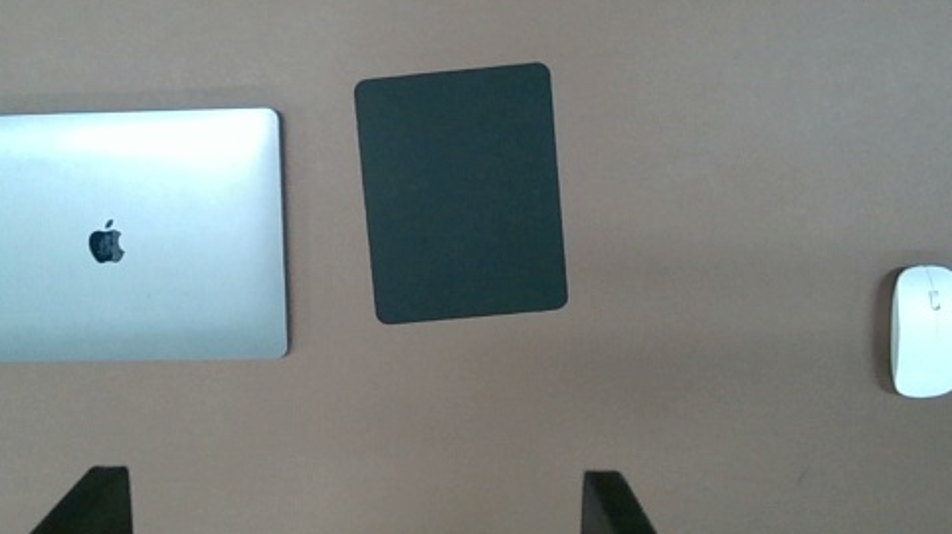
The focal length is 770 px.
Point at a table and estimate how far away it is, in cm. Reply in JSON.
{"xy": [355, 529], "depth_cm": 67.6}
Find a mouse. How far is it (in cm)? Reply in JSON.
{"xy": [931, 329], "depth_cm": 62.9}
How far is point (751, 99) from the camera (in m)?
0.640
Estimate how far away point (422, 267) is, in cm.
65.5
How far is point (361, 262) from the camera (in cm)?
65.5
